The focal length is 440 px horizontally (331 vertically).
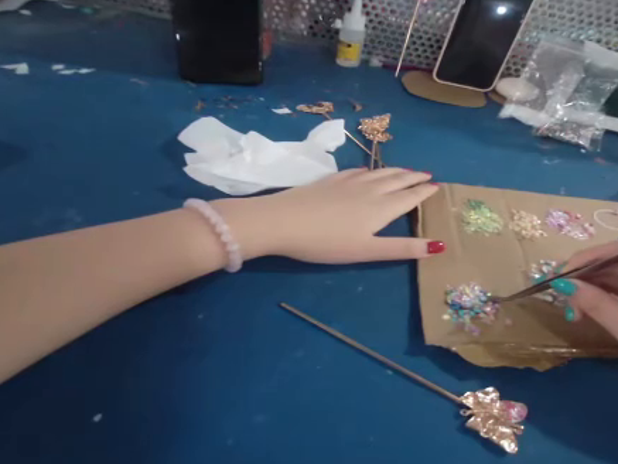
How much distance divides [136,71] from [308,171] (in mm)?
253

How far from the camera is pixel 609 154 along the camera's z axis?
0.42 metres

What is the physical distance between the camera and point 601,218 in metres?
0.32

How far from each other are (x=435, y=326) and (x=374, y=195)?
0.396 feet

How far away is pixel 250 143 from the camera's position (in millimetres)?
320

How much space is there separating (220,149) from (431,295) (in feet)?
0.66

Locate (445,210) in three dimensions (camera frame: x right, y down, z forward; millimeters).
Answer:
(104, -22, 319)

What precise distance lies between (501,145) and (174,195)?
304 millimetres

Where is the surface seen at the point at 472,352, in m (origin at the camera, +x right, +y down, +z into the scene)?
(0.087, 0.084, 0.225)

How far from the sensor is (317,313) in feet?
0.83

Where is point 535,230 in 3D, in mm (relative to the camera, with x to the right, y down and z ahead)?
(169, -1, 306)

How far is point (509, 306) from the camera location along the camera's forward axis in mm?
253

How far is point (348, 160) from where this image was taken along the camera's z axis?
37.4 cm

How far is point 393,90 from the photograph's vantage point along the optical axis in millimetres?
483

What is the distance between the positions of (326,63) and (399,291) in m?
0.41

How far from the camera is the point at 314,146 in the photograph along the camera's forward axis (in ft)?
1.13

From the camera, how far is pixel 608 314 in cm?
20.3
